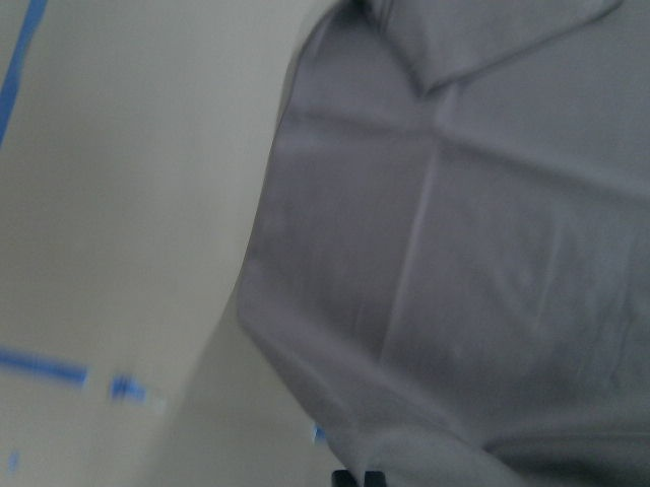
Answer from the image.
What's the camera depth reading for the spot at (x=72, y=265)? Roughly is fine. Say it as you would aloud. Twenty-nine centimetres
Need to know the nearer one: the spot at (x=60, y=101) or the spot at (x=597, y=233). The spot at (x=60, y=101)
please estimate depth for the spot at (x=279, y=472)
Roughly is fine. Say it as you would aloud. Thirty centimetres
